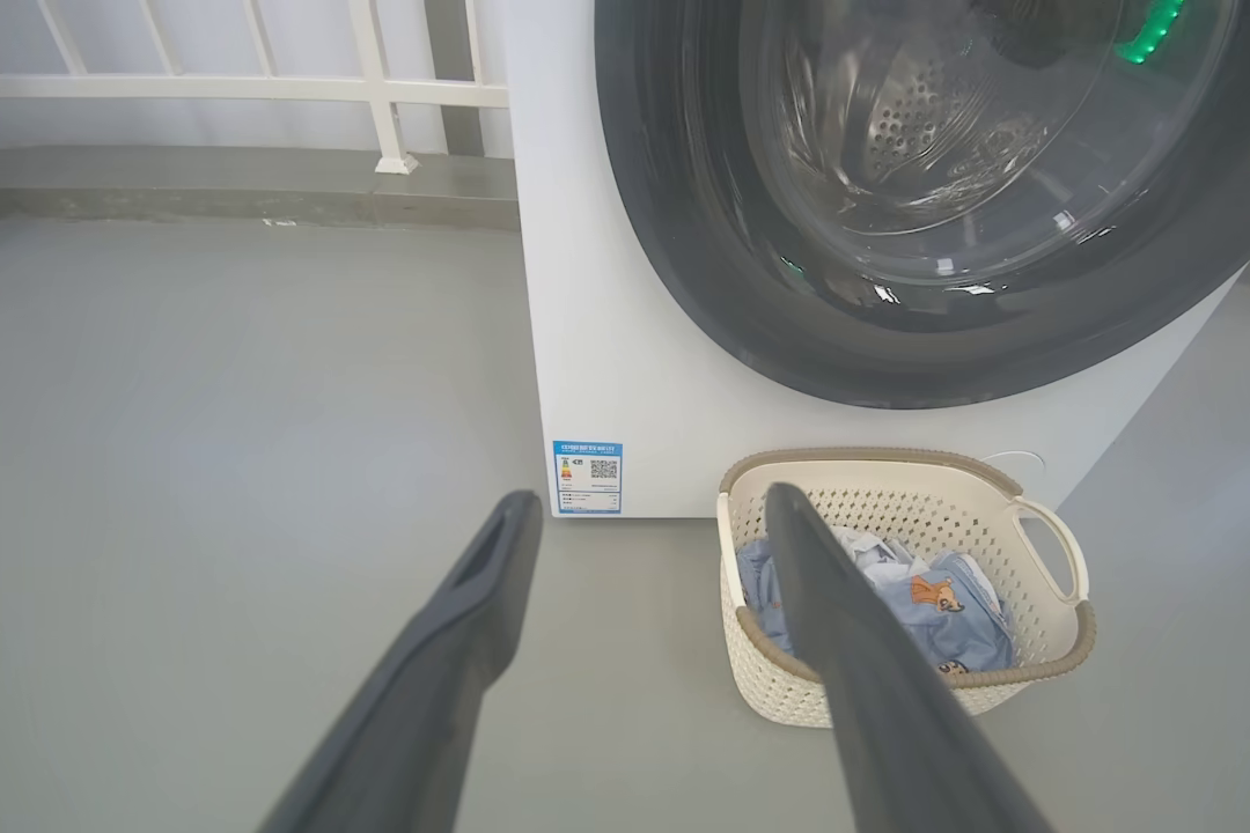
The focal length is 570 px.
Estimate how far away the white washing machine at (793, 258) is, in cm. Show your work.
Real span ≈ 49.3 cm
Endpoints: (526, 258), (1248, 258)
Span in pixels = 1248 - 526 = 722 px
Distance = focal length × real span / span in pixels = 570 × 49.3 / 722 = 38.9 cm
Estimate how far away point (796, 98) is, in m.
0.367
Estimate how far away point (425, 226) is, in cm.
96.1
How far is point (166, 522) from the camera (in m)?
0.552
